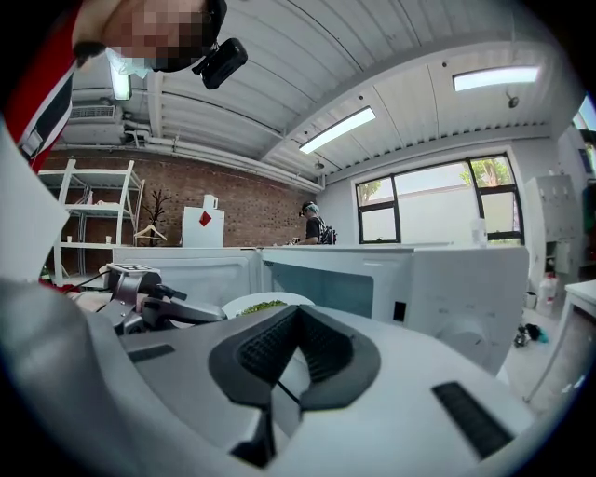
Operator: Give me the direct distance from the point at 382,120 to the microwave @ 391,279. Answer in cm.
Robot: Just about 232 centimeters.
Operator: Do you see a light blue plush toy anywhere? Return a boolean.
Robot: false
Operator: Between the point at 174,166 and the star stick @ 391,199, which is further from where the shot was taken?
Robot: I can't see the star stick here.
